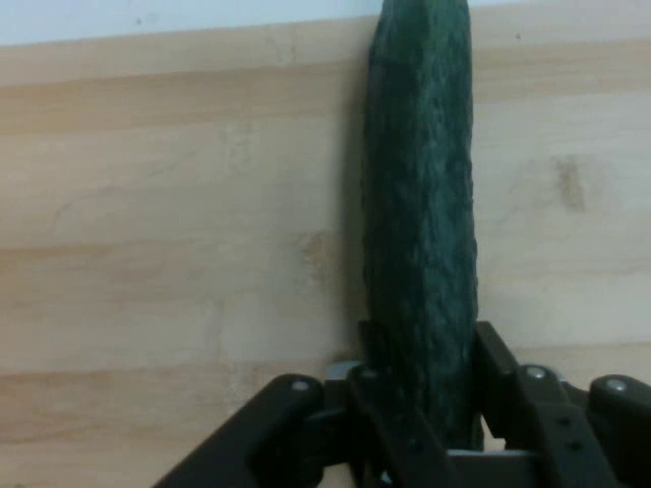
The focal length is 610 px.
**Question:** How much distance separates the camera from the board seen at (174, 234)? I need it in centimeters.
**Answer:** 21 cm.

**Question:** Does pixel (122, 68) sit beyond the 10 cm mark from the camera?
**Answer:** Yes.

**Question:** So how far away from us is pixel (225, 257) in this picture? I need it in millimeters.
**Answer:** 205 mm.

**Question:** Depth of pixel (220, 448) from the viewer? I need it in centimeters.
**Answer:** 11 cm.

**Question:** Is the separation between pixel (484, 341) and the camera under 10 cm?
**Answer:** No.

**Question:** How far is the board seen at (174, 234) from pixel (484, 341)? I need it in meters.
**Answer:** 0.11 m.

